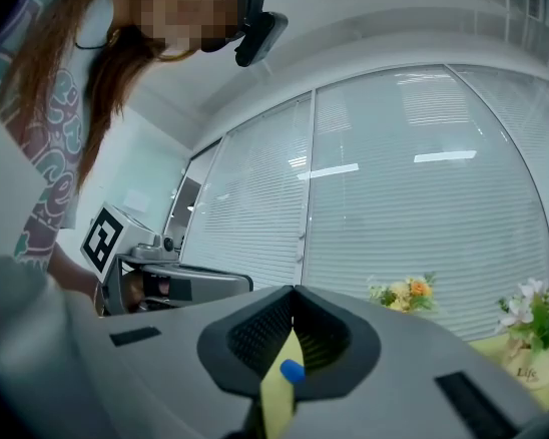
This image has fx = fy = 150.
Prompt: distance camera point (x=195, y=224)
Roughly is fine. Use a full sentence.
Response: Seen from the camera, point (x=195, y=224) lies at a depth of 124 cm.

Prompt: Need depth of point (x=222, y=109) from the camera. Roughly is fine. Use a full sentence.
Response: From where the picture was taken, point (x=222, y=109) is about 214 cm away.

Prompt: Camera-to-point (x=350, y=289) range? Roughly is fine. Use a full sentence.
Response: The distance from the camera to point (x=350, y=289) comes out to 47 cm.

